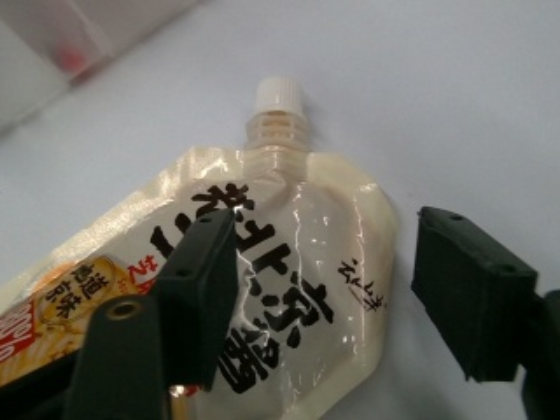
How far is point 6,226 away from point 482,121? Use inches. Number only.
7.2
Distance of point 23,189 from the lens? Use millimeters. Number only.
158
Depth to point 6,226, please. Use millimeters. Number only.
152
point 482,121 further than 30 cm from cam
No
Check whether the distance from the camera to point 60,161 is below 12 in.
Yes
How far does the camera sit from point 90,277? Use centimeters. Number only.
12.0
